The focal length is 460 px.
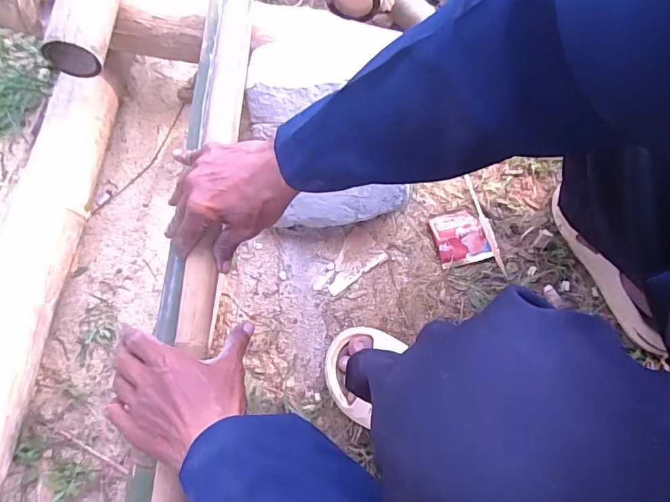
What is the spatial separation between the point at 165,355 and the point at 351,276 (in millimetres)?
312

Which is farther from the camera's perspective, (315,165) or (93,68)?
(93,68)

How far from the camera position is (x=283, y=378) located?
0.609 m

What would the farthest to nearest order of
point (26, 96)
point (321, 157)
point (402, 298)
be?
point (26, 96)
point (402, 298)
point (321, 157)

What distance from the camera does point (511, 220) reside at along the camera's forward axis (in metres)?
0.679

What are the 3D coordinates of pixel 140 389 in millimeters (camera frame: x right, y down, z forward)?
(-160, 114, 381)

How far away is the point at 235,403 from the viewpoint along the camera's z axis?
0.378m

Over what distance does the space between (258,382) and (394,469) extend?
1.453ft

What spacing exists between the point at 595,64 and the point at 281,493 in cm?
31.0

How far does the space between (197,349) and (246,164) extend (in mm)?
172

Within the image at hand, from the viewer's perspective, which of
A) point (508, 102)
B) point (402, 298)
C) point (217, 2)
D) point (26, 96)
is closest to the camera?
point (508, 102)

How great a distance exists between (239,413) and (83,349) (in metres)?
0.344

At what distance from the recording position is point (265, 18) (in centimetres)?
60.0

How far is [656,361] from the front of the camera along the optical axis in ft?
2.009

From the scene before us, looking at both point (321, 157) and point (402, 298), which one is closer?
point (321, 157)

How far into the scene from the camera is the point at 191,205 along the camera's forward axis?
394 millimetres

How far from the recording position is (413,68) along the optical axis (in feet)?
0.986

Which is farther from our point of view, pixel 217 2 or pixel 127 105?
pixel 127 105

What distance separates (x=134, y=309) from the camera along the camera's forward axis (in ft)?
2.056

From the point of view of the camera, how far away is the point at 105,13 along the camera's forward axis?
55.6 centimetres

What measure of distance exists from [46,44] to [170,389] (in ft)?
1.377

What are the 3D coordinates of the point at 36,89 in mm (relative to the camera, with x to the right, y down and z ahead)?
(-457, -248, 711)

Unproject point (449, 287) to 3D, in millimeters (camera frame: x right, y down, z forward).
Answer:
(160, 51, 650)
